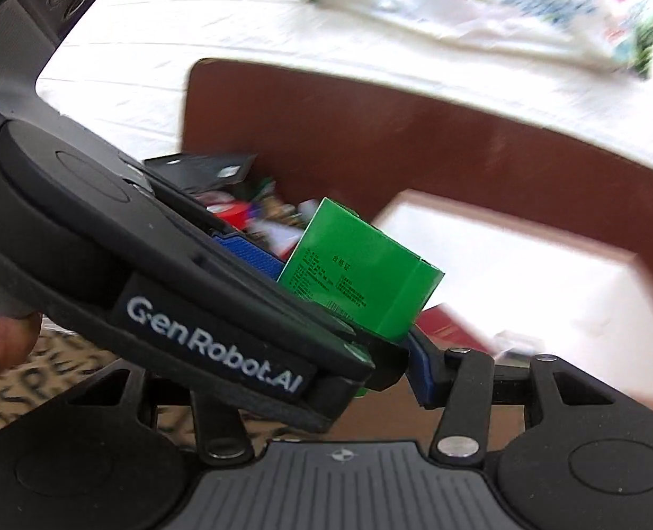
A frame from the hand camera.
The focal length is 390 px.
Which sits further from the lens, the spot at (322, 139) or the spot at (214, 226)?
The more distant is the spot at (322, 139).

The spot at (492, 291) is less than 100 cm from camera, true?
Yes.

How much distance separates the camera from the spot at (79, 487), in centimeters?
That's 4.4 cm.

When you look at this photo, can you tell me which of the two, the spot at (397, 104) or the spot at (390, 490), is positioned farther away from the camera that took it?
The spot at (397, 104) lies farther out.

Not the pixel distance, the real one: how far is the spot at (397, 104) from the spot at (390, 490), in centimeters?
Close to 45.0 cm.

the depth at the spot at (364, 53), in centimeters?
Looks like 44.6 cm.

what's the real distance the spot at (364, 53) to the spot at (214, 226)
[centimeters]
38.3 cm

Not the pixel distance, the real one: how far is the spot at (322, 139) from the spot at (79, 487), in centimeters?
About 48.3 cm, straight-line.

